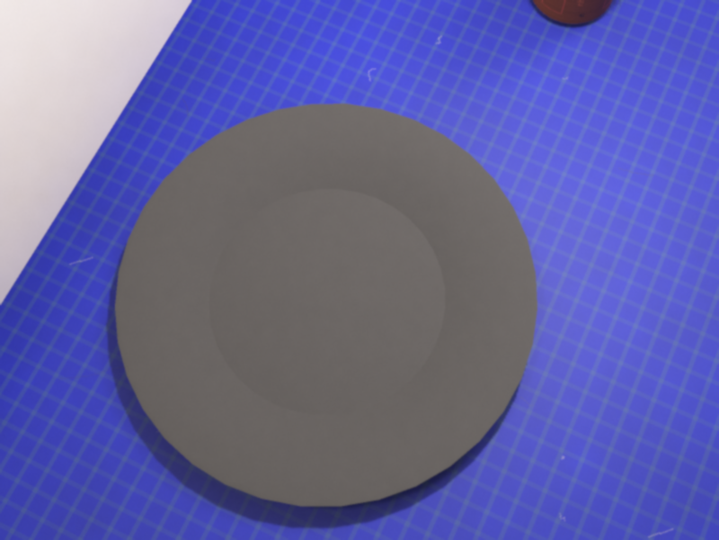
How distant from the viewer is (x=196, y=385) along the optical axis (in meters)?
0.505

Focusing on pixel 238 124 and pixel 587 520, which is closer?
pixel 587 520

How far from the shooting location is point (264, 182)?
547 millimetres

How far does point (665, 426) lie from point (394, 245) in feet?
0.585

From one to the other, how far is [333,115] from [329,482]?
0.213 meters

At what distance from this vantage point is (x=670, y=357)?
1.686ft

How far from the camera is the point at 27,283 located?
53.9cm

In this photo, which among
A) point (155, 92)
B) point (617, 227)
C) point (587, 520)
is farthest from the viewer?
point (155, 92)

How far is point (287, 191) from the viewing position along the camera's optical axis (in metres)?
0.548

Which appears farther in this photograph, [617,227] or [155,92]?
[155,92]

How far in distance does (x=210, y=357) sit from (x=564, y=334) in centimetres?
19.7

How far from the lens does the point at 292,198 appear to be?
548mm

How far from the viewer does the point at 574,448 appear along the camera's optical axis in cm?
49.9

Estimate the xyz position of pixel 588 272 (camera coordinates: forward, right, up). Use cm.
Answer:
(53.2, 13.0, -0.1)

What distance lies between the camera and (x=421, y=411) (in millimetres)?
498

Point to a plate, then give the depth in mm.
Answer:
(326,304), 525 mm

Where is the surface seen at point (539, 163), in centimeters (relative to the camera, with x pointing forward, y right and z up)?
(55.5, 10.7, 6.3)

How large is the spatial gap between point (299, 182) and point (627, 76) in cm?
21.2
